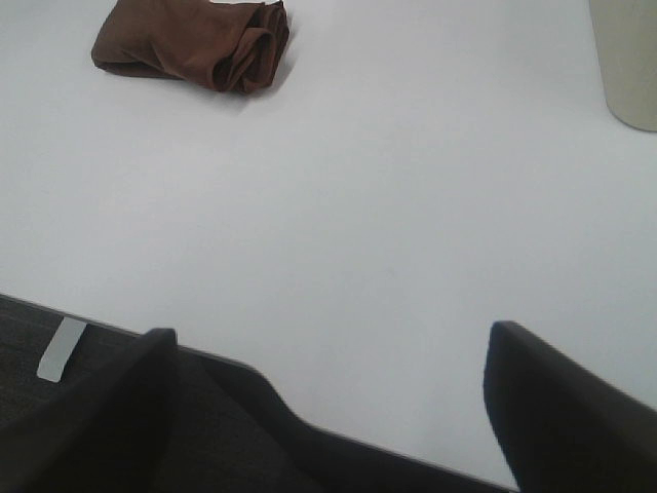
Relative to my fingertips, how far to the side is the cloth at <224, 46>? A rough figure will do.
8 cm to the left
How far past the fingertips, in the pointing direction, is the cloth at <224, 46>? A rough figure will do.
38 cm
